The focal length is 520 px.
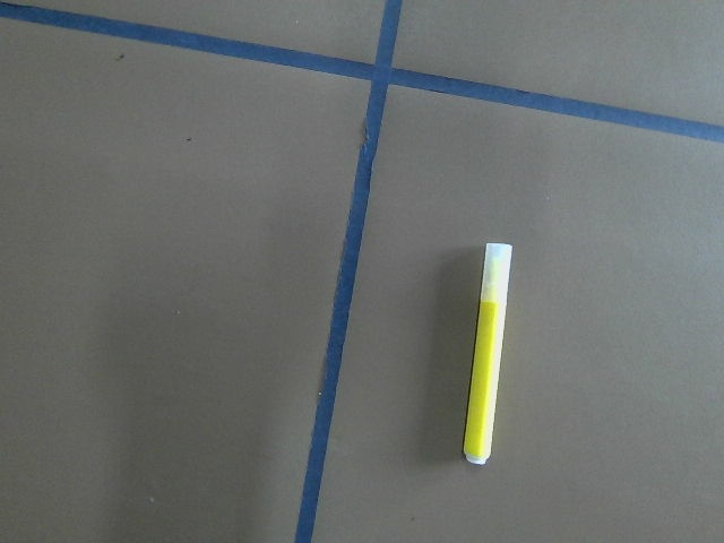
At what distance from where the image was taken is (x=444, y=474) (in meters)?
0.33

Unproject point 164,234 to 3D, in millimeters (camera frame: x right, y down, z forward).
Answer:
(-122, -22, 321)

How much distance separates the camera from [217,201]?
1.058 feet

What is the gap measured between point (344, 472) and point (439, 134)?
0.717 ft

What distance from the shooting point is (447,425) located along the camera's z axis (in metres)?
0.33

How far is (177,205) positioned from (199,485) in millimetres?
173

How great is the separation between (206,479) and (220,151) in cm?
20.2

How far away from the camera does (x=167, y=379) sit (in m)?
0.32

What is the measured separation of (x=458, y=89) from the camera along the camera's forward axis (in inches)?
12.93

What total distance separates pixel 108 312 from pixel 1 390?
79mm

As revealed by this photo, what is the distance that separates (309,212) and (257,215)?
0.03m

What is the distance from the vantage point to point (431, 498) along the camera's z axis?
32.5cm

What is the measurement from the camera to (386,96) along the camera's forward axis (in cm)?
32.7

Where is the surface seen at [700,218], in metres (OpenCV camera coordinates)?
(0.215, -0.033, 0.333)

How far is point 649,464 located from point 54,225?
39.9 centimetres

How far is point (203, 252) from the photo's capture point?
322mm

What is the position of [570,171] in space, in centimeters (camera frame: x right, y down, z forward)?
(13.1, -6.2, 33.0)

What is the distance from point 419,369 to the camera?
0.33 m
